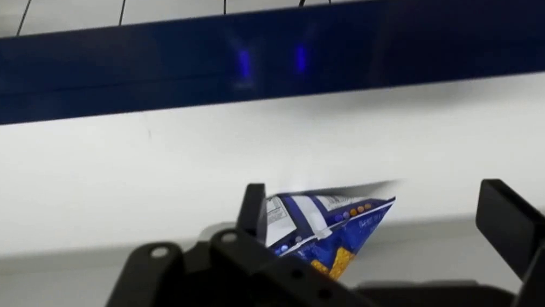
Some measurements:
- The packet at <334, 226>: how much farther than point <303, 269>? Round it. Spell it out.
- Twenty-two centimetres
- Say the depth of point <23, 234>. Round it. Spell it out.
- Forty-one centimetres
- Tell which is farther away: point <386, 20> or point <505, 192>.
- Point <386, 20>
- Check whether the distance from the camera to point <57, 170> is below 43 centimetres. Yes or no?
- Yes
